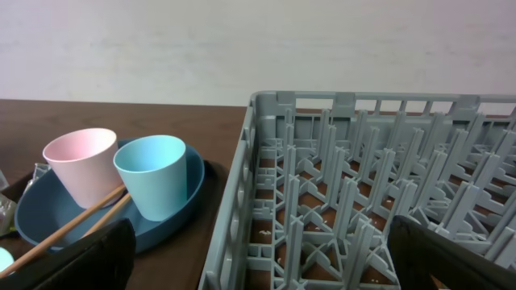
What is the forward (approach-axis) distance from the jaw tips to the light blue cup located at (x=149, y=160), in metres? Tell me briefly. 0.206m from the fingertips.
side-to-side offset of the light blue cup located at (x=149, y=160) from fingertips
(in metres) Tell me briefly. Maybe 0.130m to the left.
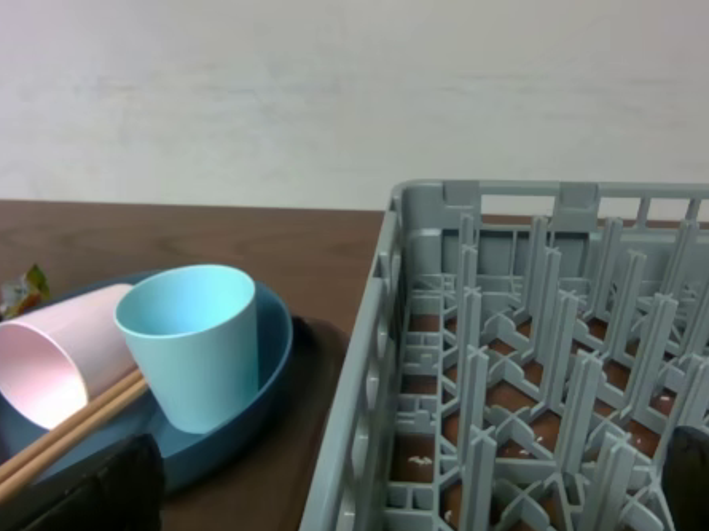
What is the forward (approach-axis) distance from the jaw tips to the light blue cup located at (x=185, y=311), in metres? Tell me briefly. 0.205m from the fingertips.
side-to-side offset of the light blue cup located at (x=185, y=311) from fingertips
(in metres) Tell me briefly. Maybe 0.132m to the left.
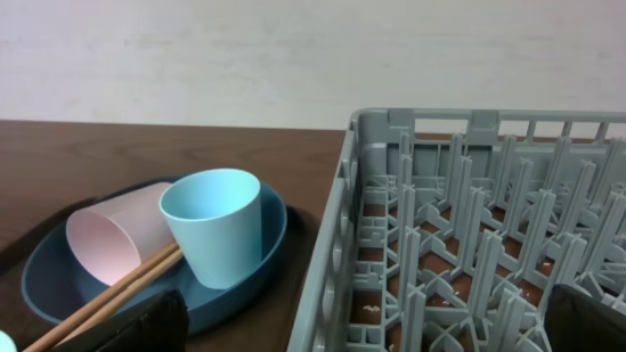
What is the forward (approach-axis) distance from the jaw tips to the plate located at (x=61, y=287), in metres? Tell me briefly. 0.158m from the fingertips.
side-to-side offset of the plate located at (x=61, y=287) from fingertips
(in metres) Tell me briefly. Maybe 0.239m to the left.
